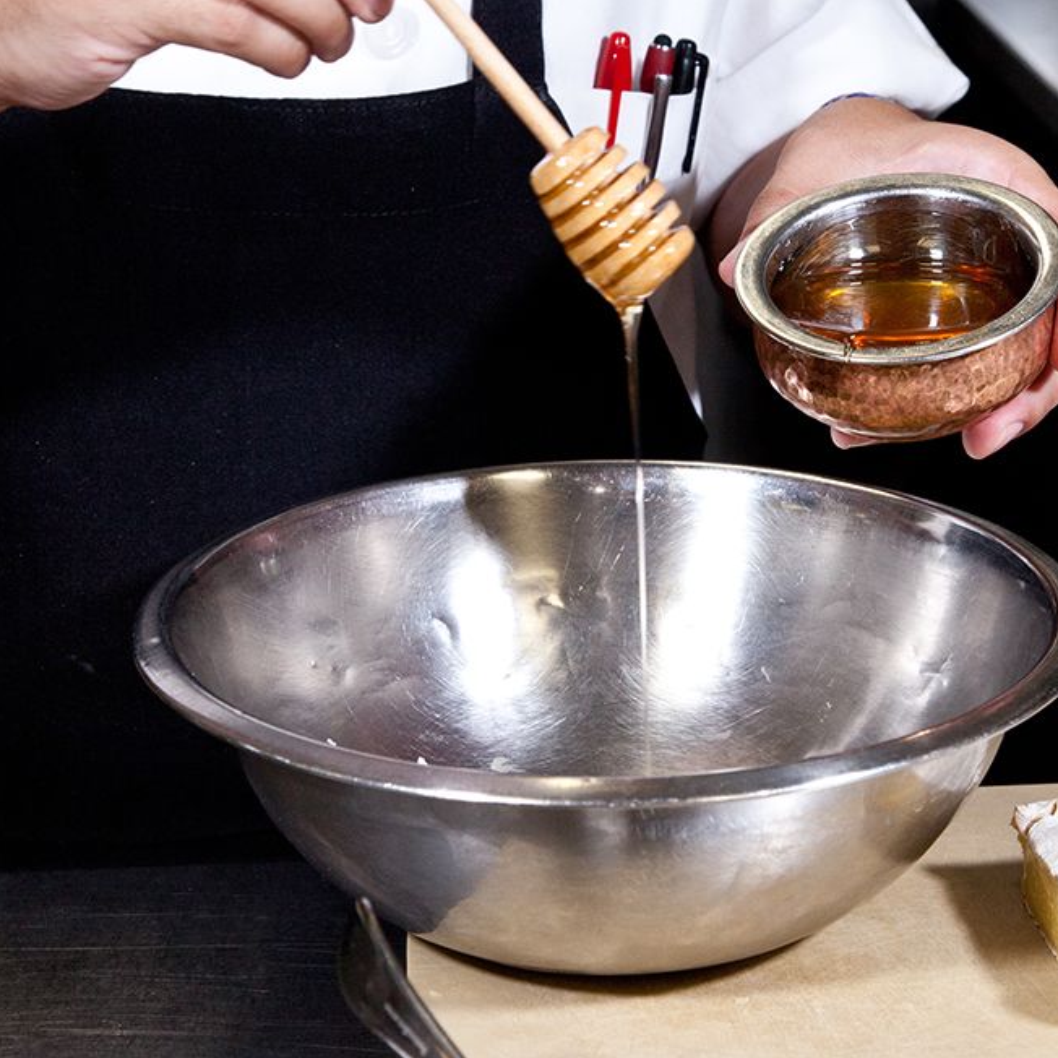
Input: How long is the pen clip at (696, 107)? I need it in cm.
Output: 4.9 cm.
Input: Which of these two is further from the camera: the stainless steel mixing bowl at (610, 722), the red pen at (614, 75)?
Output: The red pen.
